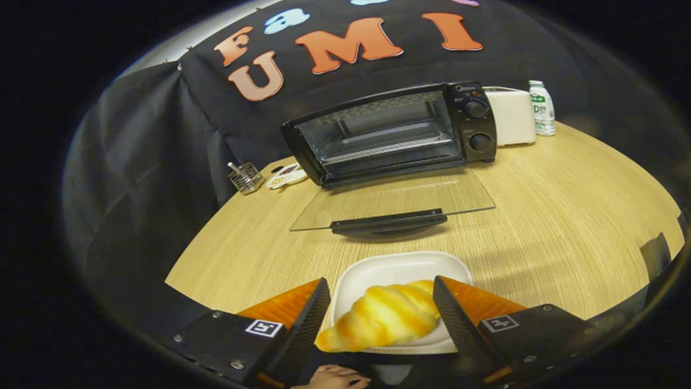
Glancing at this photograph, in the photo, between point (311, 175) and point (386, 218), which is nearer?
point (386, 218)

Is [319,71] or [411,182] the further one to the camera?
[319,71]

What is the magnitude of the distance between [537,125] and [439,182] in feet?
1.070

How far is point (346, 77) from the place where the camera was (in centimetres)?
78.6

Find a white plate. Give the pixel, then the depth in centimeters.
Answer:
(399, 268), 22.0 centimeters

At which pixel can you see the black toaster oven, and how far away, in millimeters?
(391, 132), 475 millimeters

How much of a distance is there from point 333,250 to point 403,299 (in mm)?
166

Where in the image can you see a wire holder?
(245, 176)

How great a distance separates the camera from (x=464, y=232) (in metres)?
0.226

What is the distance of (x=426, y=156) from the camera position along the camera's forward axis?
36.5 cm

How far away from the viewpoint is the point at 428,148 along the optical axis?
35.6 cm

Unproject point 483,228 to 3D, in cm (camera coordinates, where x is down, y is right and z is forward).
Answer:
(4.5, 16.0, 21.6)

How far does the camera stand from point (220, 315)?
0.240ft

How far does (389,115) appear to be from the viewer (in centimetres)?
49.7

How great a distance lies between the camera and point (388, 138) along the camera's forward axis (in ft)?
1.490

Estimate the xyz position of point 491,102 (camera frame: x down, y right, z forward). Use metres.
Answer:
(-0.204, 0.260, 0.306)

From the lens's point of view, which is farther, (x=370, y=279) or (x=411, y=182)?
(x=411, y=182)

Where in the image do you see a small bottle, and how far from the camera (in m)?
(542,108), 0.299 m

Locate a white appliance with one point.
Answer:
[512, 114]

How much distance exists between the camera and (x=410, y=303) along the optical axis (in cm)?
14.2

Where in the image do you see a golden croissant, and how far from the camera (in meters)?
(379,316), 0.136 meters

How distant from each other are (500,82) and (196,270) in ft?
4.107

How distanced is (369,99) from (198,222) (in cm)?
118.3
